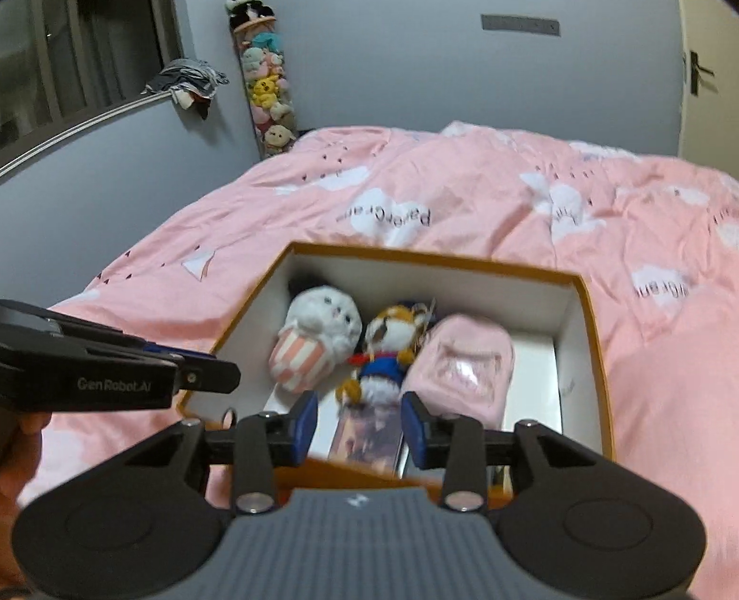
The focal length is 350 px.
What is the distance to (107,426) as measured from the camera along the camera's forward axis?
0.836 ft

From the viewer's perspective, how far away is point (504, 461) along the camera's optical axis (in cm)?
8.4

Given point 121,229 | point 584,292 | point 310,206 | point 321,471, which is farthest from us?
point 121,229

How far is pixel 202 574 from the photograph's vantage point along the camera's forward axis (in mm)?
35

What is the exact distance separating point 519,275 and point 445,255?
7.6cm

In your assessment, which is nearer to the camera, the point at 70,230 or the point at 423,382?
the point at 423,382

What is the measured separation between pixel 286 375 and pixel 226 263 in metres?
0.235

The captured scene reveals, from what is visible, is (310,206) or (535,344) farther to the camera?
(310,206)

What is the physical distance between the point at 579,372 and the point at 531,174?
45.4 cm

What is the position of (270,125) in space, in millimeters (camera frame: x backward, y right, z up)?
(-1876, -583, 1043)

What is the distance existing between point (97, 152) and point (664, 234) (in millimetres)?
1854

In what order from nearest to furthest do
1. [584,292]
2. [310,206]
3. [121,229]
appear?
[584,292] → [310,206] → [121,229]

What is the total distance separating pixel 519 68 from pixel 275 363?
5.816ft

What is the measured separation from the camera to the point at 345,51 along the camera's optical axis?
156.4 cm

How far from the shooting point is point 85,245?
1115mm

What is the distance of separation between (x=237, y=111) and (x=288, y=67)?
15.58 inches

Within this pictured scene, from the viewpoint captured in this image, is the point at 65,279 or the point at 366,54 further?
the point at 366,54

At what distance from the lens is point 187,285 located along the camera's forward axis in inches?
17.29

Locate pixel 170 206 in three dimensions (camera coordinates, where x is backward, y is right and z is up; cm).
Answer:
(-151.8, -97.8, 47.2)

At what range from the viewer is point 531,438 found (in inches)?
3.06

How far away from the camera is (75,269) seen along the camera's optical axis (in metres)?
1.084

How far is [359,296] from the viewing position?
39.4 centimetres

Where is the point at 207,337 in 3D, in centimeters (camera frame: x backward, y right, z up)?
(-39.3, -19.3, -4.3)
